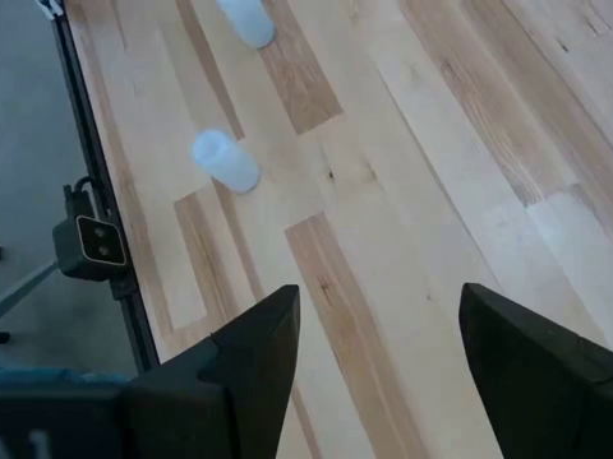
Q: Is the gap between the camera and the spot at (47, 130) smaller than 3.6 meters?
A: yes
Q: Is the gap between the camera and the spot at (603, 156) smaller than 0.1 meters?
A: no
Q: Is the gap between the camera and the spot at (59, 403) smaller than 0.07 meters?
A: yes
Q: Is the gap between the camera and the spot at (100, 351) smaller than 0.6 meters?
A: no
